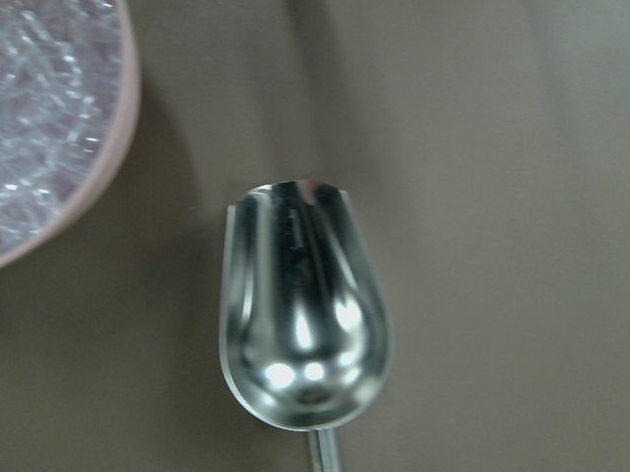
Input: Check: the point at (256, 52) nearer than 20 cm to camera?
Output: no
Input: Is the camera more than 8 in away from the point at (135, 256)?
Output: yes
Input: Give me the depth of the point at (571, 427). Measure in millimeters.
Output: 337
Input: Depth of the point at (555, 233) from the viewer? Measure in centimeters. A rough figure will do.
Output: 33
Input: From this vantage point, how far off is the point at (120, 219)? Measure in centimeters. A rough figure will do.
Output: 32
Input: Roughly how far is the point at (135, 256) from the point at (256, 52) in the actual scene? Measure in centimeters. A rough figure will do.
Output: 16
